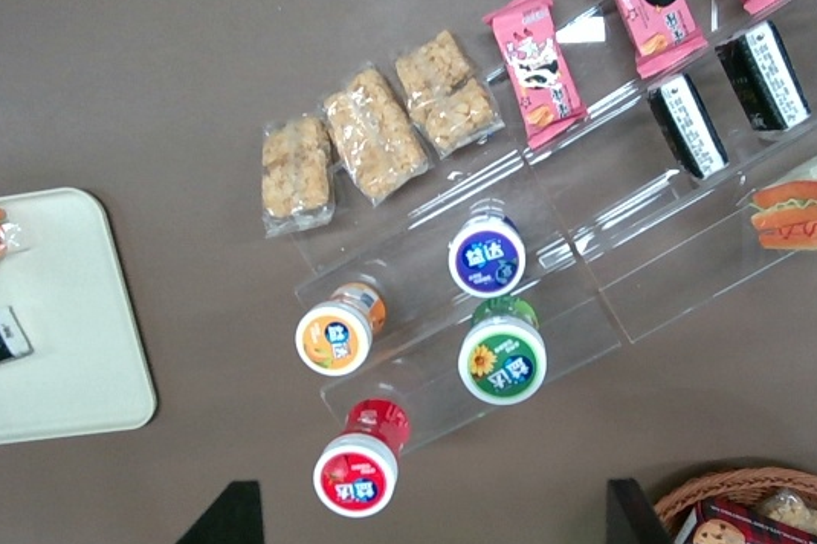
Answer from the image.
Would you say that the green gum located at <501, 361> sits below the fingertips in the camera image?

No.

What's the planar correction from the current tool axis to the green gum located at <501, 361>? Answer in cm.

Right: 2.4cm and down: 2.3cm.

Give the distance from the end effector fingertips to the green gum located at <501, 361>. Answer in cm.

About 21.8cm.

